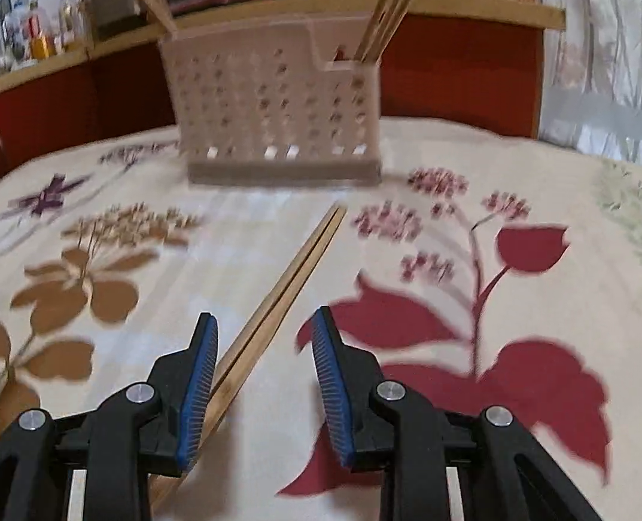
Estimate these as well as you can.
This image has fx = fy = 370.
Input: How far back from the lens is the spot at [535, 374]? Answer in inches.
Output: 6 in
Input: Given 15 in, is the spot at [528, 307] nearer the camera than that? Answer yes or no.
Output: yes
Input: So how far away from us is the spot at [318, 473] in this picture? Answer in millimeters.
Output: 124 mm
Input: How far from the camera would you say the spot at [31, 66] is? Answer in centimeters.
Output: 60 cm
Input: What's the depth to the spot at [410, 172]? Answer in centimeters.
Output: 33 cm
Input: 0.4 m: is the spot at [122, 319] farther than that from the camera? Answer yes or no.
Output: no
